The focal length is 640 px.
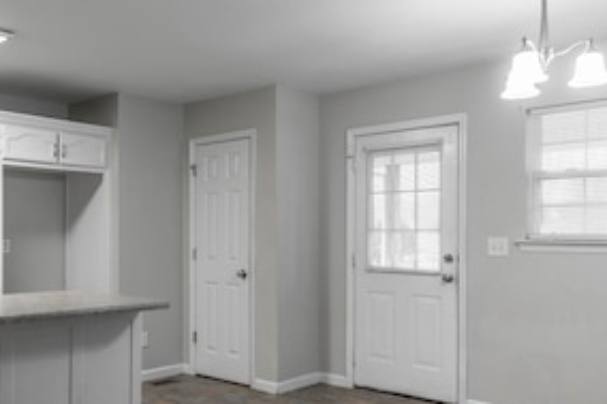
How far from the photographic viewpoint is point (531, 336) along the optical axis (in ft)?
15.7

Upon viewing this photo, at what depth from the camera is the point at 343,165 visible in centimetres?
565

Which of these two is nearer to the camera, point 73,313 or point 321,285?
point 73,313

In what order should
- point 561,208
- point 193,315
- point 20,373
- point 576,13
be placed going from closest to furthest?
1. point 20,373
2. point 576,13
3. point 561,208
4. point 193,315

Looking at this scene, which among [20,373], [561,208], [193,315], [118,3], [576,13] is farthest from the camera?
[193,315]

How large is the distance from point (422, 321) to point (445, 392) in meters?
0.54

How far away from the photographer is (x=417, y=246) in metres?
5.30

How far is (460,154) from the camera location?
5.10 m

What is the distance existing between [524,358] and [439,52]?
7.09ft

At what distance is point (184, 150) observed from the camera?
5.86 meters

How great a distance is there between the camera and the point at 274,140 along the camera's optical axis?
17.3ft

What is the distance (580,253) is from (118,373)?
3.10 metres

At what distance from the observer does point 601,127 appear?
4650mm

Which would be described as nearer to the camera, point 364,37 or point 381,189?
point 364,37

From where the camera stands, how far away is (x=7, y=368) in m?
2.62

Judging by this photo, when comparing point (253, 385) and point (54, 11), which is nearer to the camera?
point (54, 11)

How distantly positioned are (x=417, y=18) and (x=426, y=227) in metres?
1.85

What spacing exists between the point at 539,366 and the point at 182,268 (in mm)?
2885

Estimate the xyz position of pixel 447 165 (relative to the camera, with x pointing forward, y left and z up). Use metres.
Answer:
(5.17, -1.02, 0.26)

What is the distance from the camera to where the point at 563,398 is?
4.64m

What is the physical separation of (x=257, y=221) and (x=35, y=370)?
9.12 ft

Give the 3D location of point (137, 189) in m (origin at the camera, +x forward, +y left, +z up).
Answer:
(5.42, 1.44, 0.12)

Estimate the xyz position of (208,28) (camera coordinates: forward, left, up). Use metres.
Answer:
(3.82, 0.58, 1.02)
